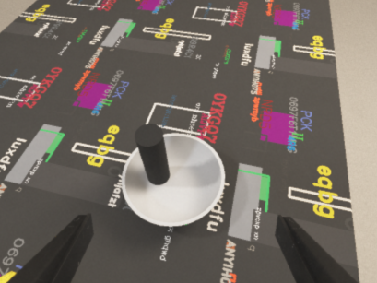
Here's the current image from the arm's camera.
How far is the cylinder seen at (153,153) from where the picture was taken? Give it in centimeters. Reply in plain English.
The range from the camera to the cylinder seen at (153,153) is 22.0 centimeters.
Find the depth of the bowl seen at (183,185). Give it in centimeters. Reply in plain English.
The bowl seen at (183,185) is at a depth of 27.1 centimeters.
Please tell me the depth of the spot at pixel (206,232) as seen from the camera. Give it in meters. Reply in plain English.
Along the camera's viewing axis, the spot at pixel (206,232) is 0.248 meters out.
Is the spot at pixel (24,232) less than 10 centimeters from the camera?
No.
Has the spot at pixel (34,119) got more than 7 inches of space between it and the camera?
Yes.
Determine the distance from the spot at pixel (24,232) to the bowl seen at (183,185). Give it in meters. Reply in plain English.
Between the spot at pixel (24,232) and the bowl seen at (183,185), the distance is 0.158 meters.
